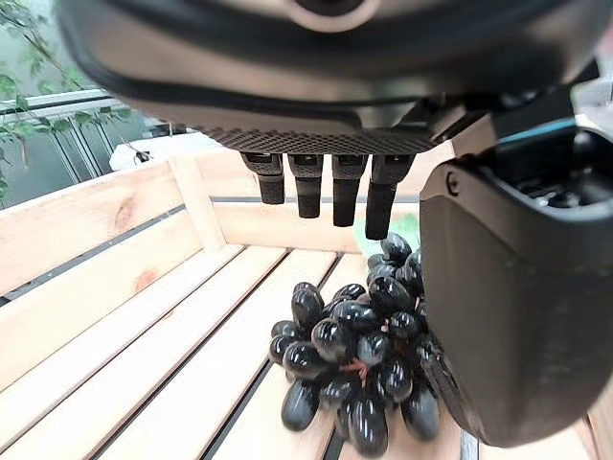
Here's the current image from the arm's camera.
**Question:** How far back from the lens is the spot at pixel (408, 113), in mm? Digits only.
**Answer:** 60

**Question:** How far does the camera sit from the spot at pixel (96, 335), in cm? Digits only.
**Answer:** 27

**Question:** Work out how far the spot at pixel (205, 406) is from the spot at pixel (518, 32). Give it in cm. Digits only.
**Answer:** 23

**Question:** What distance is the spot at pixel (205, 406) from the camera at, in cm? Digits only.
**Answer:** 19

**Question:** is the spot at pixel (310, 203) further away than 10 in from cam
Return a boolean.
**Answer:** False

